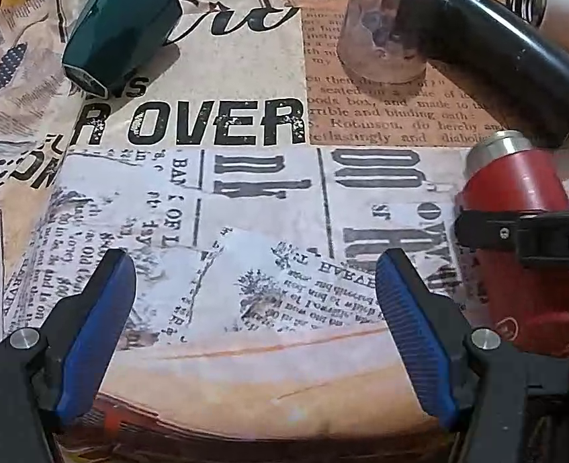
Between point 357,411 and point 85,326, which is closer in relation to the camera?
point 85,326

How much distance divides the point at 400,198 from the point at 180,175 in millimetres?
135

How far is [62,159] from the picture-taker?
0.25 metres

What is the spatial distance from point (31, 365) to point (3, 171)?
0.34 m

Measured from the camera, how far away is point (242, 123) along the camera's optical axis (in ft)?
0.88

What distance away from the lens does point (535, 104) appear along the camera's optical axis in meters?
0.25

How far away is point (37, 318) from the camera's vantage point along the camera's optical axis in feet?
0.65

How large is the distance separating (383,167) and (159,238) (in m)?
0.14

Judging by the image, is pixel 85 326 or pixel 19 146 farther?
pixel 19 146

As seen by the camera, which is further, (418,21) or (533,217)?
(418,21)

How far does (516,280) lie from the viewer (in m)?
0.18

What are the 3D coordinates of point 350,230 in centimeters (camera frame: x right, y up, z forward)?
(3.7, 0.0, 23.2)

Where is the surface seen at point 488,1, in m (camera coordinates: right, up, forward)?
(0.165, 0.170, 0.258)

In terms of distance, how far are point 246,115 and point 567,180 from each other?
0.24 meters

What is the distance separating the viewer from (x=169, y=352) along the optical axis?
197 mm

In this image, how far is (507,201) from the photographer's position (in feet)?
0.62

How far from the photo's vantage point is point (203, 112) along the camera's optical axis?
274 mm

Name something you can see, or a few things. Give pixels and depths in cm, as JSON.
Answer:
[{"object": "dark green cup", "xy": [121, 29], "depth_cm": 24.4}, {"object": "tabletop", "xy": [188, 187], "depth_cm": 24.4}]
